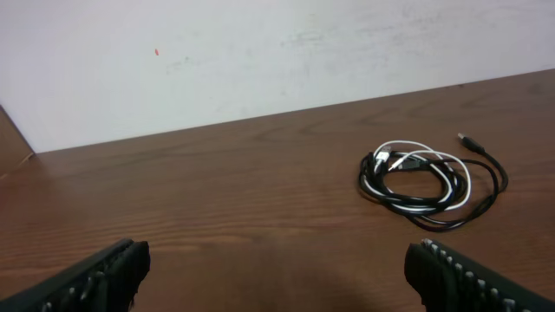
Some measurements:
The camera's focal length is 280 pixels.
1. How far into the scene is the spot at x=169, y=157, counting from the camera?
It's roughly 53cm from the lens.
2. Give me the depth of the spot at x=454, y=52.
Estimated at 56cm.
3. how far behind the spot at x=542, y=183, depth-wise, is the spot at x=457, y=139?
10cm behind.
4. how much behind the spot at x=374, y=190 is the spot at x=311, y=136
The spot at x=311, y=136 is 16cm farther back.
5. Can you tell how far the spot at x=256, y=165 is from the camera?
Estimated at 45cm.
6. Distance between the spot at x=454, y=52 and the spot at x=374, y=190 please
Roughly 41cm in a straight line.
